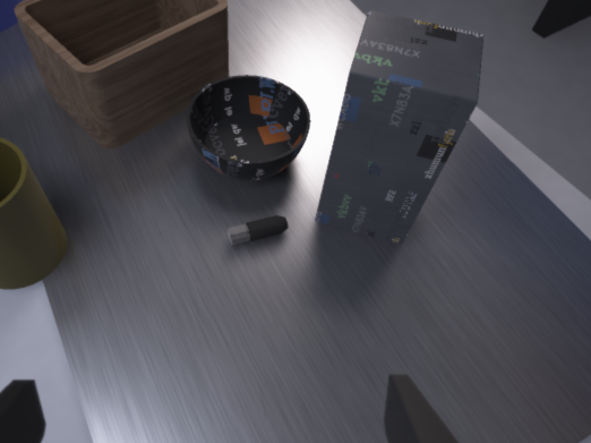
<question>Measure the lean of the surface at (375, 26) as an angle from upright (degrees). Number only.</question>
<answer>90</answer>
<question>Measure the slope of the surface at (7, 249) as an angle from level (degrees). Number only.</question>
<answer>90</answer>
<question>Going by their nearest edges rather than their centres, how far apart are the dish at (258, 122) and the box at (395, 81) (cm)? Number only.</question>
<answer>2.4</answer>
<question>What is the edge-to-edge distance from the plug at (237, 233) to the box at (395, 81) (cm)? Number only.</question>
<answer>2.4</answer>
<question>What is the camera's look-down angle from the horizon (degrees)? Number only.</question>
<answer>55</answer>
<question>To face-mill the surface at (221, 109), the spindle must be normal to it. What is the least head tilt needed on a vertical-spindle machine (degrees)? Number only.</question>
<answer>64</answer>
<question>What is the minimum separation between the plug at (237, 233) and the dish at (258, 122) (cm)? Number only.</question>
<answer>3.7</answer>
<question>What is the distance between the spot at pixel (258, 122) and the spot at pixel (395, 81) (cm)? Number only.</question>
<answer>19.4</answer>
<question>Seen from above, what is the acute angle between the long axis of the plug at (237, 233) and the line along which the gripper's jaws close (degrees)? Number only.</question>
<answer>18</answer>
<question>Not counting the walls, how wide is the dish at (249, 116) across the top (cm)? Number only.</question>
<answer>9.7</answer>
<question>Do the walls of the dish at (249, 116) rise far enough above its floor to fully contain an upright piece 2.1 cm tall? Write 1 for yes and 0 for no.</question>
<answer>1</answer>
